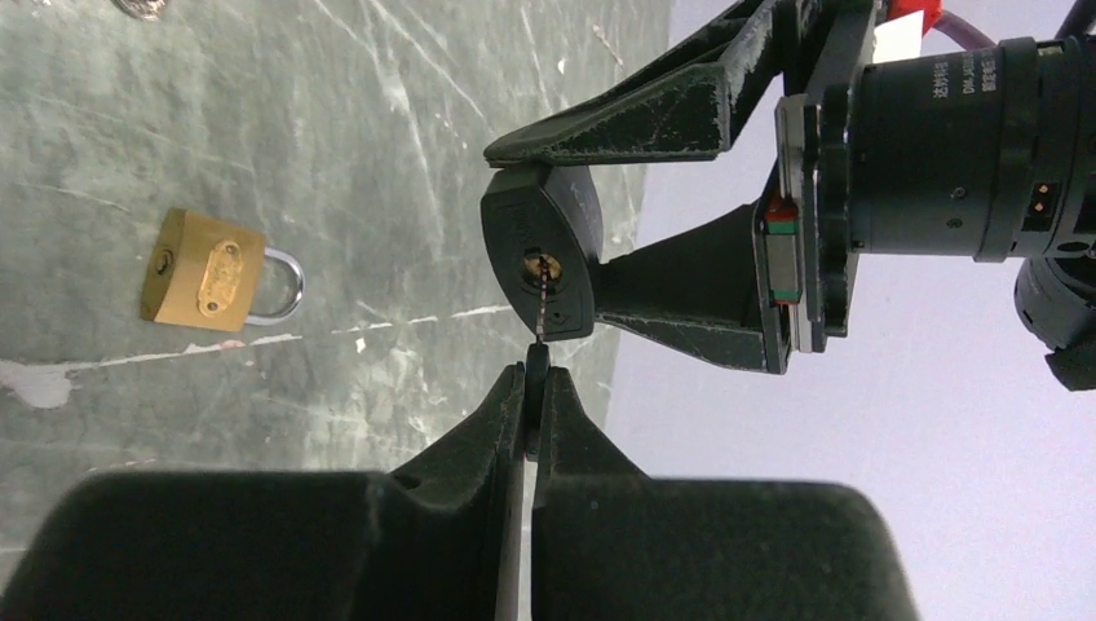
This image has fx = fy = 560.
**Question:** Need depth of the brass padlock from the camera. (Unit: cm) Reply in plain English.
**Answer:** The brass padlock lies at roughly 18.3 cm from the camera.

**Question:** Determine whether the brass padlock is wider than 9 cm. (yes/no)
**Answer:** No.

